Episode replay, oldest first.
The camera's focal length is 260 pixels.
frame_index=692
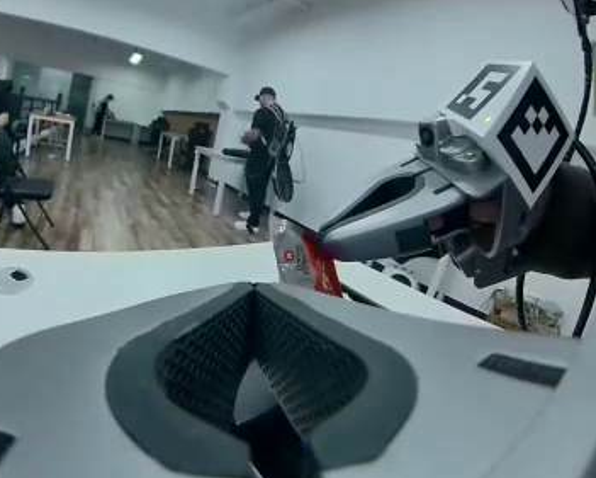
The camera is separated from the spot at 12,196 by 1.0 metres.
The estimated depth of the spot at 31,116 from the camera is 2.3 metres.
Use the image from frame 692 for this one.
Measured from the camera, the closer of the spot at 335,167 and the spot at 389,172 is the spot at 389,172.
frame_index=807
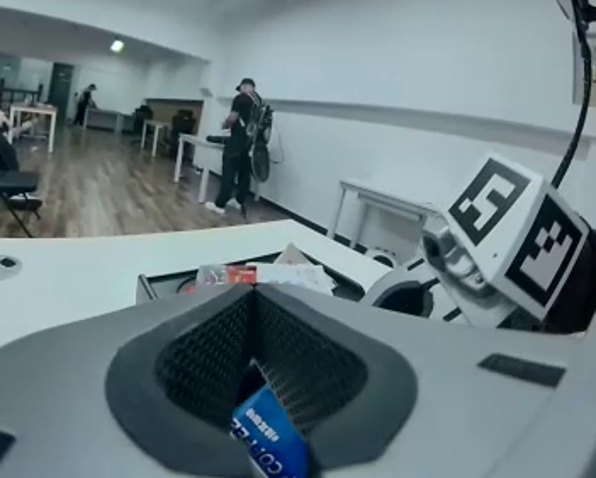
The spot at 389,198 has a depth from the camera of 1.8 metres.
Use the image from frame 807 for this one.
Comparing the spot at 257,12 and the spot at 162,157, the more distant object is the spot at 162,157.
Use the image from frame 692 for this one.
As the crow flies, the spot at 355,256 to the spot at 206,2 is 4.9 metres.
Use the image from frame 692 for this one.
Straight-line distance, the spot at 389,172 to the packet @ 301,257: 0.1 metres.
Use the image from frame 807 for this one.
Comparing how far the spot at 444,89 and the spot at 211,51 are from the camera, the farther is the spot at 211,51.
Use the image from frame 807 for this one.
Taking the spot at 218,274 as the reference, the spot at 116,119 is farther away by 4.2 metres.
